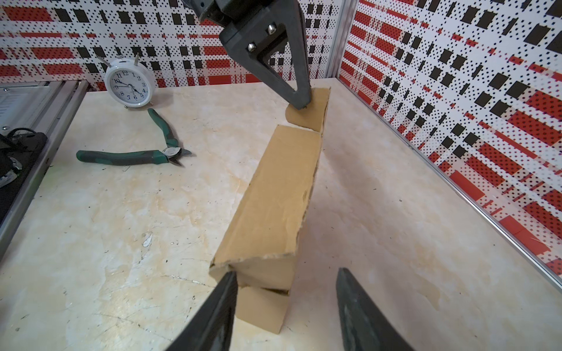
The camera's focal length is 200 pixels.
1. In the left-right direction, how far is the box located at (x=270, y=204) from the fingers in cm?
Left: 0.9 centimetres
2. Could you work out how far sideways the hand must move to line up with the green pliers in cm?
Left: 22.7 centimetres
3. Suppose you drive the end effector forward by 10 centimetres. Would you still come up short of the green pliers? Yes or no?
Yes
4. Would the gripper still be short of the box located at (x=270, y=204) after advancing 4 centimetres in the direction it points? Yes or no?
Yes
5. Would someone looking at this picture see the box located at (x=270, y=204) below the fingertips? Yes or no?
No
